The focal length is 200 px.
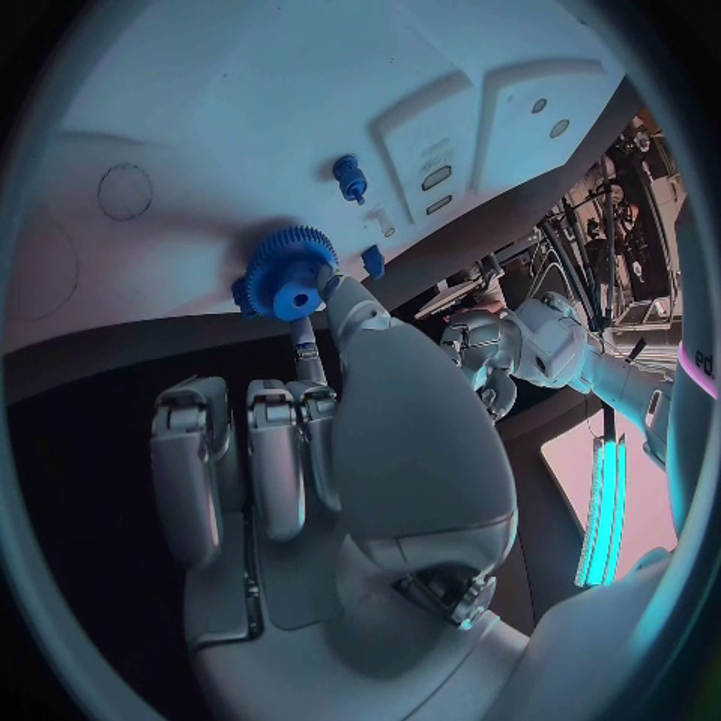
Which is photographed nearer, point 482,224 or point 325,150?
point 325,150

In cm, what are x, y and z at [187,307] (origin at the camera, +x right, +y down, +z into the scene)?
(-12.4, -3.1, 11.6)

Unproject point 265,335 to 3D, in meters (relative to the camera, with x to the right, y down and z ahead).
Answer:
(-0.135, -0.029, 0.285)

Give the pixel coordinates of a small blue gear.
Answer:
(286, 274)

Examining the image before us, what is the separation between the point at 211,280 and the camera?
0.111 meters

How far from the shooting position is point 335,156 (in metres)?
0.080

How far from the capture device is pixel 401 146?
79mm

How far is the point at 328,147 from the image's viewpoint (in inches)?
2.92

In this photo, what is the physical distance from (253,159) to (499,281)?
159.0cm

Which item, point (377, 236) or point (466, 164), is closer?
point (466, 164)

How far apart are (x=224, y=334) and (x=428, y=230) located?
25.7 centimetres

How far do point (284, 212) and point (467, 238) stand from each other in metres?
0.305

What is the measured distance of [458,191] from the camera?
5.28 inches

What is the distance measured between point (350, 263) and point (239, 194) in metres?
0.140

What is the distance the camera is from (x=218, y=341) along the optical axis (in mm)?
222

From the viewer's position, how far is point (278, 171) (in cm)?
7.4

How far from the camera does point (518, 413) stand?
6.934ft

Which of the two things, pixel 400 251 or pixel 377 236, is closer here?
pixel 377 236
